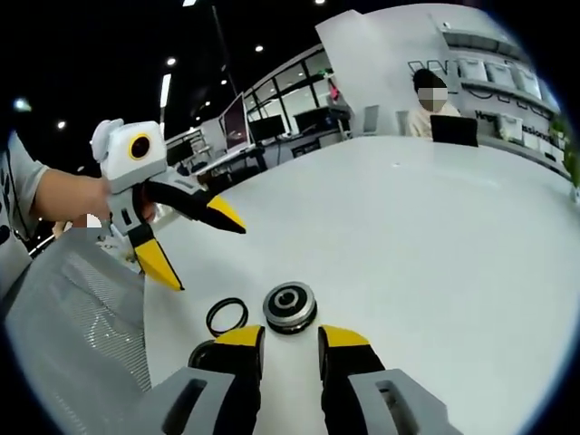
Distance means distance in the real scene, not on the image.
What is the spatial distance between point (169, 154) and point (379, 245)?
3500 mm

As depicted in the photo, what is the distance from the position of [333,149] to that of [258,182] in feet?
1.296

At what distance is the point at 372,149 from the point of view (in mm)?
630

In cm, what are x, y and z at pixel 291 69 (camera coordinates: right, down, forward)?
(0.0, -309.4, 267.9)

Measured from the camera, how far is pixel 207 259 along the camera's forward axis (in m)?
0.271

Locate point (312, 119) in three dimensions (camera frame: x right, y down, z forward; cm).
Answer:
(34.6, -187.1, 277.9)

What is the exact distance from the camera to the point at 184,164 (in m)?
3.101

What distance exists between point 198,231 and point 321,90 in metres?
3.461

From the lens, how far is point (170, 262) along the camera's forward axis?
0.983ft

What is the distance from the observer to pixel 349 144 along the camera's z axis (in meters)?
0.816

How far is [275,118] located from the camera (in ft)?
7.732

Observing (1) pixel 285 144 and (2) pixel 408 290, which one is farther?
(1) pixel 285 144

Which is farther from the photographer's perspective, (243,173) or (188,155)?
(188,155)

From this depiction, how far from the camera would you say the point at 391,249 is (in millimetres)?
184

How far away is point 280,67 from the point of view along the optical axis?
2665mm

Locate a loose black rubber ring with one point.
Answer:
(210, 319)

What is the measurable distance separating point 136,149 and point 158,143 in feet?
0.092

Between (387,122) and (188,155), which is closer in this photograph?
(387,122)
